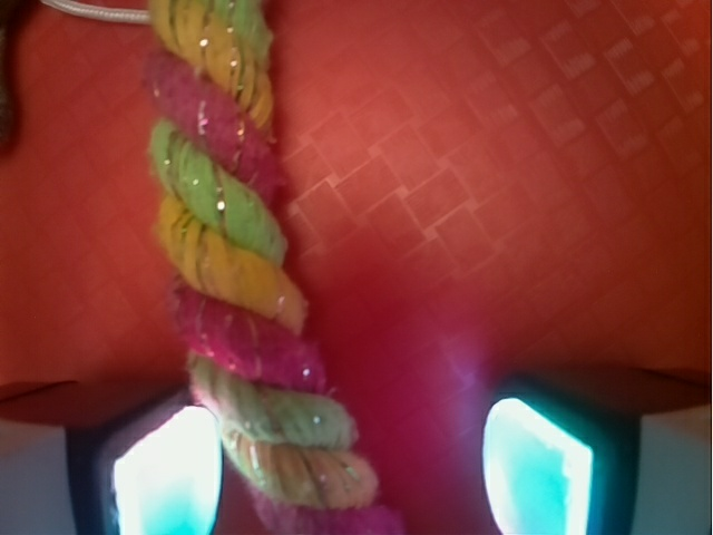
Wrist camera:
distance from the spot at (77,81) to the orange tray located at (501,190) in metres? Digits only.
0.108
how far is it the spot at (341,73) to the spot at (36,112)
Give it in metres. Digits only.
0.080
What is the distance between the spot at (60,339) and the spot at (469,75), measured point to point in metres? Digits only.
0.121
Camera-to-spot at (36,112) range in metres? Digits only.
0.088
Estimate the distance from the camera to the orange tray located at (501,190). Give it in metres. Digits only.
0.083
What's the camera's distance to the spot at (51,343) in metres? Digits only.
0.092
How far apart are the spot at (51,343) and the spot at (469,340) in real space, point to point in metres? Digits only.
0.107
